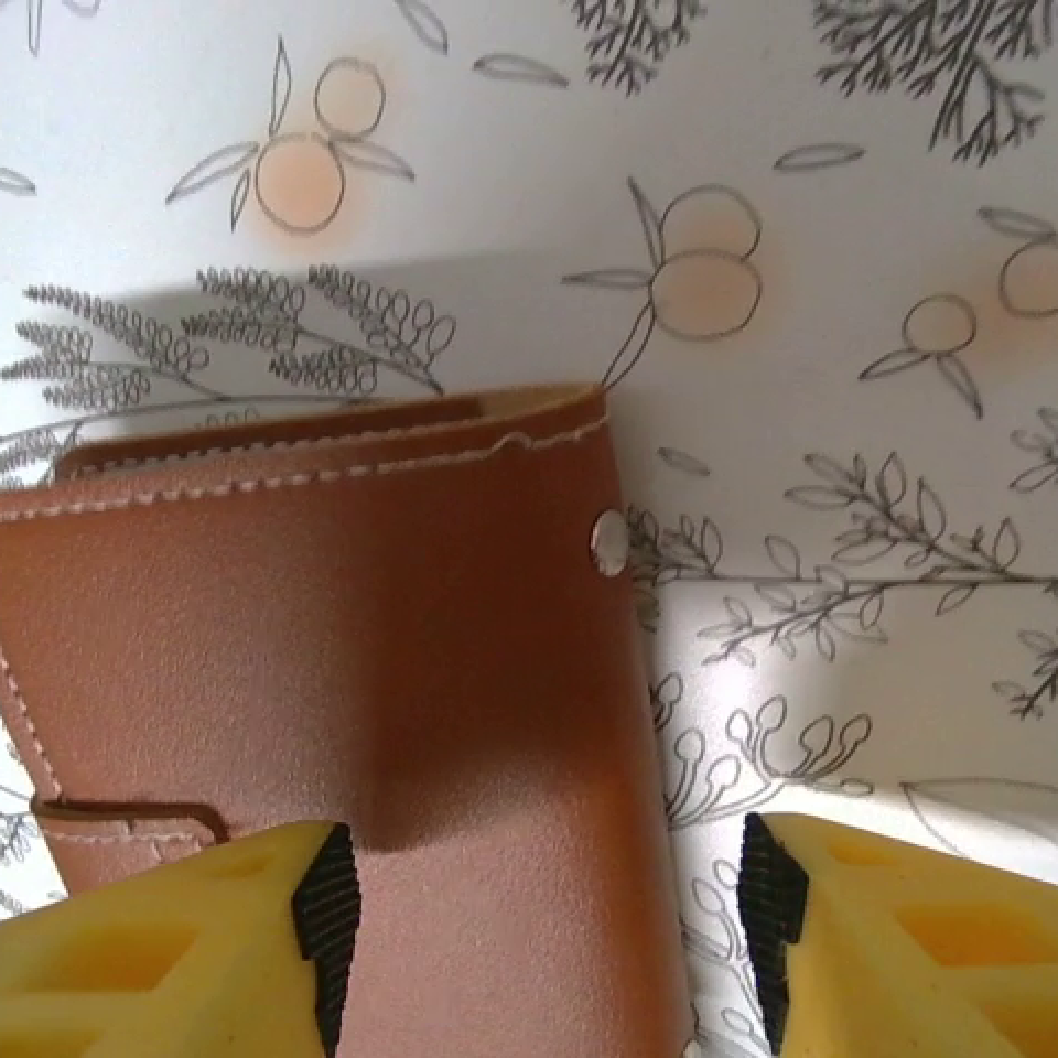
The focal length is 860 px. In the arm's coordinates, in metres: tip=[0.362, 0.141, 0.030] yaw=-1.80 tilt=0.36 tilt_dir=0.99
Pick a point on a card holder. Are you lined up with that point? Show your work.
Card holder: pixel (311, 640)
Spot straight below the gripper: (560, 832)
Offset right in the picture: about -0.026 m
Offset up in the picture: about 0.023 m
Picture right, in the arm's axes = (cos(yaw), sin(yaw)) = (cos(-1.80), sin(-1.80)) = (-0.227, -0.974)
Picture up, in the arm's axes = (-sin(yaw), cos(yaw)) = (0.974, -0.227)
Move = offset right * picture right + offset up * picture up = -0.026 * (-0.227, -0.974) + 0.023 * (0.974, -0.227) = (0.028, 0.020) m
New position = tip + move = (0.362, 0.141) + (0.028, 0.020) = (0.390, 0.161) m
Distance to move = sqrt(0.028^2 + 0.020^2) = 0.034 m
Lined up (within 0.02 m)? 0.034 >= 0.02, so no
